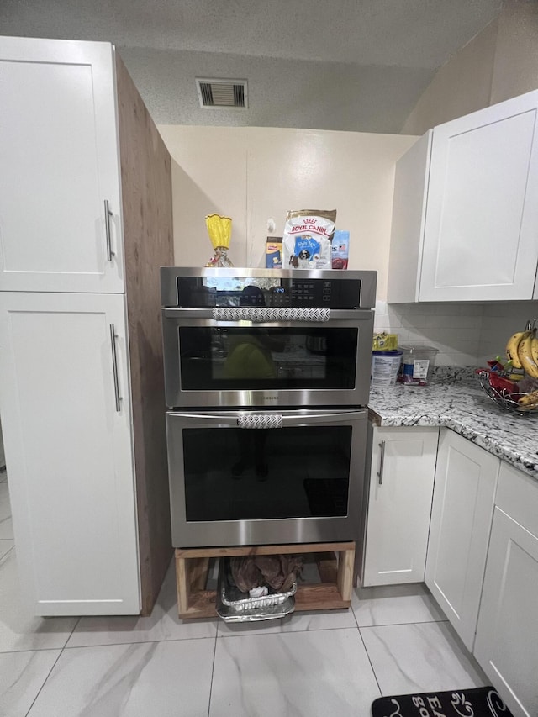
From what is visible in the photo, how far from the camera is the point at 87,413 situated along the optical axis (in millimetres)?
1004

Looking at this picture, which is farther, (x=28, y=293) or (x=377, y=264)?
(x=377, y=264)

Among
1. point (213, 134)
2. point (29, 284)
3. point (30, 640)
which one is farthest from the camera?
point (213, 134)

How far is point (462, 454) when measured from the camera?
1025 mm

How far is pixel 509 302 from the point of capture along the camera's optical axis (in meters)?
1.42

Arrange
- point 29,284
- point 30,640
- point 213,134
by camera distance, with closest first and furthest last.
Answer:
point 29,284
point 30,640
point 213,134

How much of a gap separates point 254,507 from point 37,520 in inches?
31.4

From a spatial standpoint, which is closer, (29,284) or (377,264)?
(29,284)

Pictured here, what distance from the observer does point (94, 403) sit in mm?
1000

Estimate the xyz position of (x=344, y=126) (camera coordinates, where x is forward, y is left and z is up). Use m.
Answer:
(2.28, -0.60, 1.86)

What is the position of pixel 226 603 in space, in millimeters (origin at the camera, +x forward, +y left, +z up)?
(1146, 171, -987)

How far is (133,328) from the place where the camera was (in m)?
1.02

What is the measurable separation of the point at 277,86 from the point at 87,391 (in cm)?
218

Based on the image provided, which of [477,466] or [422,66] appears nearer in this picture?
[477,466]

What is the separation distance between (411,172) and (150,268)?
4.41 feet

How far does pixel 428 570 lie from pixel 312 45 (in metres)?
2.67

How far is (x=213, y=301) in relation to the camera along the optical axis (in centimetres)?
97

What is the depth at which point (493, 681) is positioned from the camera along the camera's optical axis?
0.86m

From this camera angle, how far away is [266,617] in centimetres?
112

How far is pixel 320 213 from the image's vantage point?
1193 mm

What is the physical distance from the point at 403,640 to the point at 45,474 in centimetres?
149

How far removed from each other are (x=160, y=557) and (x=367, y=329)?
1355mm

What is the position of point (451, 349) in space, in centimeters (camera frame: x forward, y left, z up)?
(168, -108, 5)
